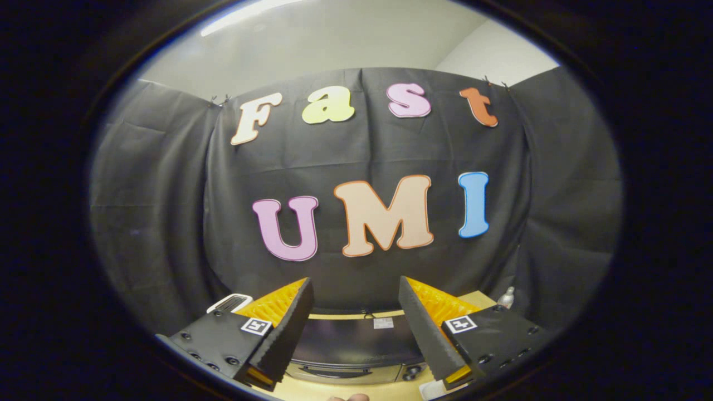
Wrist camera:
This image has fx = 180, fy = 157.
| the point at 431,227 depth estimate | 25.5in. |
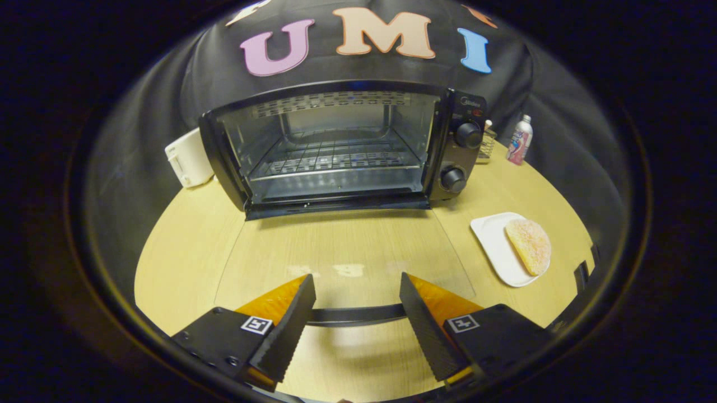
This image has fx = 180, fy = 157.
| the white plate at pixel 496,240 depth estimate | 8.5in. |
